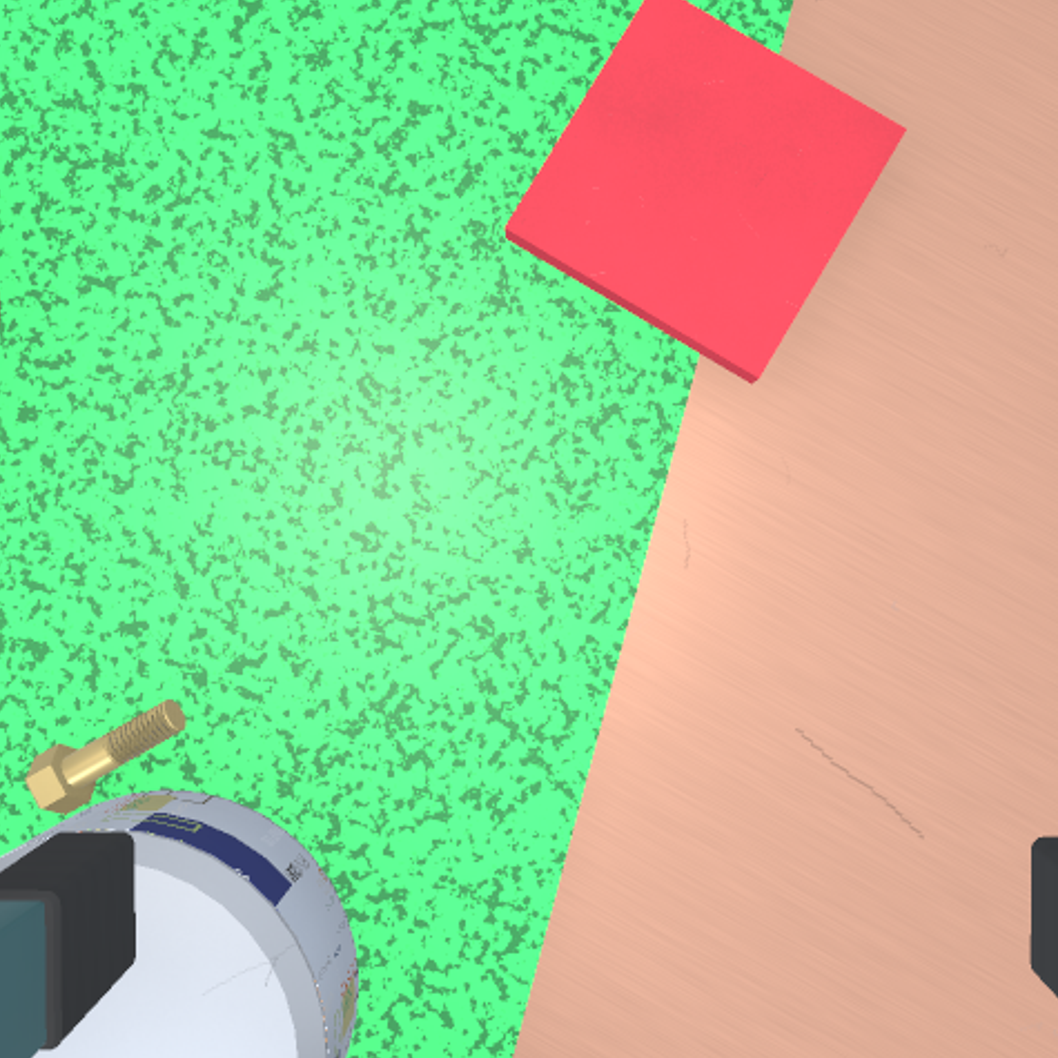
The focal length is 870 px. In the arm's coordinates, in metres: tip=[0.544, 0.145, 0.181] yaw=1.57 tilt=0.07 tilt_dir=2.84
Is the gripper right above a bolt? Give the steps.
Bolt: pixel (79, 769)
Where the gripper would land: (569, 727)
Error right in the picture ≈ -0.105 m
Error up in the picture ≈ -0.007 m
Picture right, in the arm's axes = (cos(yaw), sin(yaw)) = (cos(1.57), sin(1.57)) = (0.001, 1.000)
Picture up, in the arm's axes = (-sin(yaw), cos(yaw)) = (-1.000, 0.001)
Move = error right × picture right + error up × picture up = -0.105 × (0.001, 1.000) + (-0.007) × (-1.000, 0.001) = (0.007, -0.105) m
Goal = tip + move = (0.544, 0.145) + (0.007, -0.105) = (0.551, 0.040) m
Distance to move = √(0.007² + (-0.105)²) = 0.105 m
Lined up (within 0.02 m)? 0.105 ≥ 0.02, so no
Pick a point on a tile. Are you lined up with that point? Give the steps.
Tile: pixel (704, 183)
Where the gripper would land: (569, 727)
Error right in the picture ≈ 0.031 m
Error up in the picture ≈ 0.123 m
Picture right, in the arm's axes = (cos(yaw), sin(yaw)) = (cos(1.57), sin(1.57)) = (0.001, 1.000)
Picture up, in the arm's axes = (-sin(yaw), cos(yaw)) = (-1.000, 0.001)
Move = error right × picture right + error up × picture up = 0.031 × (0.001, 1.000) + 0.123 × (-1.000, 0.001) = (-0.123, 0.031) m
Goal = tip + move = (0.544, 0.145) + (-0.123, 0.031) = (0.421, 0.176) m
Distance to move = √((-0.123)² + 0.031²) = 0.127 m
Lined up (within 0.02 m)? 0.127 ≥ 0.02, so no
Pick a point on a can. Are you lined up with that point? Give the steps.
Can: pixel (203, 974)
Where the gripper would land: (569, 727)
Error right in the picture ≈ -0.067 m
Error up in the picture ≈ -0.038 m
Picture right, in the arm's axes = (cos(yaw), sin(yaw)) = (cos(1.57), sin(1.57)) = (0.001, 1.000)
Picture up, in the arm's axes = (-sin(yaw), cos(yaw)) = (-1.000, 0.001)
Move = error right × picture right + error up × picture up = -0.067 × (0.001, 1.000) + (-0.038) × (-1.000, 0.001) = (0.038, -0.067) m
Goal = tip + move = (0.544, 0.145) + (0.038, -0.067) = (0.582, 0.078) m
Distance to move = √(0.038² + (-0.067)²) = 0.077 m
Lined up (within 0.02 m)? 0.077 ≥ 0.02, so no
